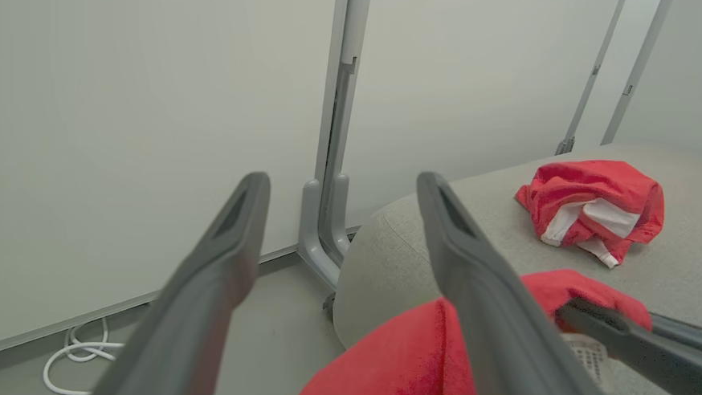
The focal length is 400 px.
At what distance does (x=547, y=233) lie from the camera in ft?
1.607

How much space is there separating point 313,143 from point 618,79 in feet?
3.836

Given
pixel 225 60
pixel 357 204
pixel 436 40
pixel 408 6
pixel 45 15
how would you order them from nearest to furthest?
pixel 45 15, pixel 225 60, pixel 408 6, pixel 436 40, pixel 357 204

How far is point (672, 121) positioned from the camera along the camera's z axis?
3.878 feet

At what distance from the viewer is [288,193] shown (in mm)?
813

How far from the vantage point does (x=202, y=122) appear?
62.7 centimetres

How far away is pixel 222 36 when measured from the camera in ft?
1.895

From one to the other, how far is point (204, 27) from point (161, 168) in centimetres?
23.3

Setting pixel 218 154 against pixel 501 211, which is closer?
pixel 501 211

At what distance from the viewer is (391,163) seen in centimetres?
95.8

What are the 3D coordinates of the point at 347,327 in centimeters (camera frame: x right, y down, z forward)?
(-0.4, 19.8, 62.1)

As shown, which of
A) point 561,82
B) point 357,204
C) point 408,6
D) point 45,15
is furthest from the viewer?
point 561,82

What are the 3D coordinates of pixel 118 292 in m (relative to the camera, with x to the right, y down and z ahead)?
(-0.400, 0.164, 0.694)

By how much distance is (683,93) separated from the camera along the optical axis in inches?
44.51

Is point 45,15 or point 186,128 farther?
point 186,128

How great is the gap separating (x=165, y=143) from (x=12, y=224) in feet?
0.745

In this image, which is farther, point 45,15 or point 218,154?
point 218,154

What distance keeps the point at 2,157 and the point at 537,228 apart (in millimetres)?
691

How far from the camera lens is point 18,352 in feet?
2.224

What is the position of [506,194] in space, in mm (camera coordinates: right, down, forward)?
(246, -5, 617)

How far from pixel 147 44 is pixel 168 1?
6.6 centimetres

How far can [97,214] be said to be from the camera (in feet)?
1.978

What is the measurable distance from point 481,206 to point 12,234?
0.668 metres
